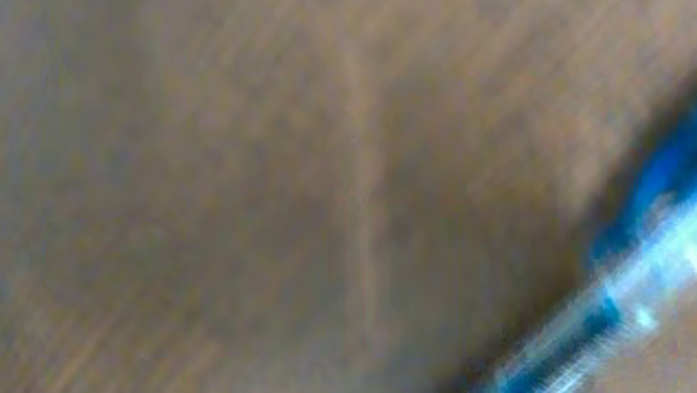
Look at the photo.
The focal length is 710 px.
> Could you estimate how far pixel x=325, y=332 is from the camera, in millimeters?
131 mm.
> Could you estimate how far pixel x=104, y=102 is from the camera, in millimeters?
131 mm.
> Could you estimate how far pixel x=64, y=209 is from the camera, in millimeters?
144 mm.
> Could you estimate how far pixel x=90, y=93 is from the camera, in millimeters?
131 mm.
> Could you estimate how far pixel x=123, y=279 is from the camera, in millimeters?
145 mm.
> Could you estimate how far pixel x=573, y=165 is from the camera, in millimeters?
105 mm.
